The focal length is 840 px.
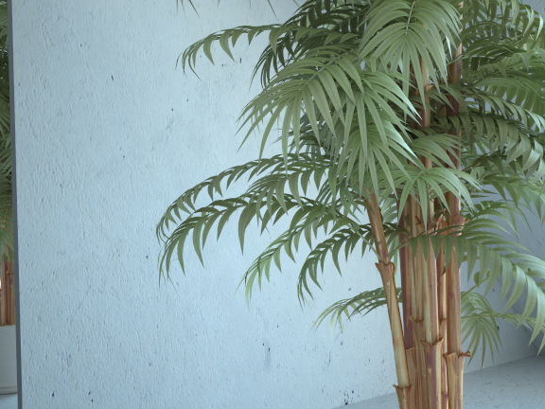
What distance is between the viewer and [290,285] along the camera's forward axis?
9.05 feet

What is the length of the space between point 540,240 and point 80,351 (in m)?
1.72

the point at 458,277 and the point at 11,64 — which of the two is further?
the point at 11,64

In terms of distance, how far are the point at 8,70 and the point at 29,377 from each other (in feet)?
2.63

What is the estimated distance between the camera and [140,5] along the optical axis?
2396 mm

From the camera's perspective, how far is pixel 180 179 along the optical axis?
2.49m

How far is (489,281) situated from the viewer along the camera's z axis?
53.1 inches

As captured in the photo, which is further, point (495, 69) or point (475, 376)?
point (475, 376)

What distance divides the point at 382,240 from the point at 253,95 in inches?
47.1

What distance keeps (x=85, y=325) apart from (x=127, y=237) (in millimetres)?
267

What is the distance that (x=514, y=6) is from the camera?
63.4 inches

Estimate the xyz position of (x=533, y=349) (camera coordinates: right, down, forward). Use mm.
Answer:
(1085, 602, 3578)

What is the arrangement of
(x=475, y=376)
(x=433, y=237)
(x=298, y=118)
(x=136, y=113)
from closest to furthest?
(x=298, y=118)
(x=433, y=237)
(x=136, y=113)
(x=475, y=376)

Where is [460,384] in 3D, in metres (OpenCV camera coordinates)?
(0.34, 0.33, 1.57)

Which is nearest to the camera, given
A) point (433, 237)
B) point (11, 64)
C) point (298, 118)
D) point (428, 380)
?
point (298, 118)

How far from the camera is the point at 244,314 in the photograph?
2639 mm

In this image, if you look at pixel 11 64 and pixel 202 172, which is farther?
pixel 202 172

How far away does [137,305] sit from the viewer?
7.88 feet

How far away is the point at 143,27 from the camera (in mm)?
2403

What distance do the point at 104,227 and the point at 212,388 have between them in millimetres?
612

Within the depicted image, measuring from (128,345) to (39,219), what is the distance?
45 cm

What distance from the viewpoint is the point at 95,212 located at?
2313 millimetres

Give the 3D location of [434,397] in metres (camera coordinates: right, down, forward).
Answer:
(0.29, 0.35, 1.55)
